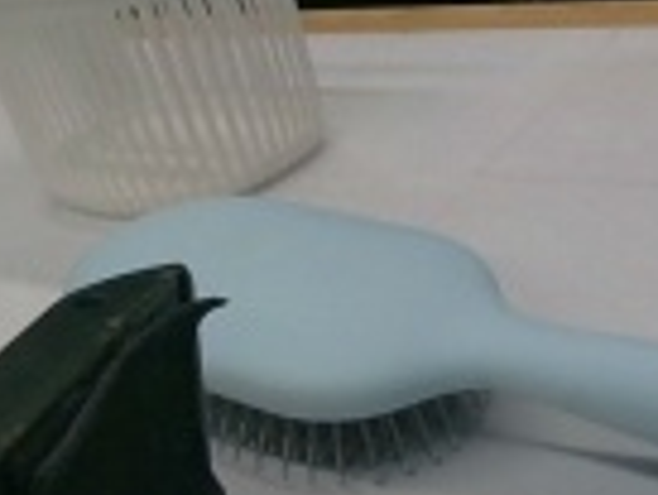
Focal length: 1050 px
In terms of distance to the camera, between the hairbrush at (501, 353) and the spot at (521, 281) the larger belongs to the spot at (521, 281).
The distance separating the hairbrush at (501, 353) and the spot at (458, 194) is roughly 0.147 metres.
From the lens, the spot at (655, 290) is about 0.280 metres away.
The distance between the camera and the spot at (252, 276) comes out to 0.252 metres.
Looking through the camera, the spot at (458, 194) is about 0.364 metres away.
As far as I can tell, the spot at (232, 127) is 0.399 metres from the camera.
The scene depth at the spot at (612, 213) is 0.324 metres.
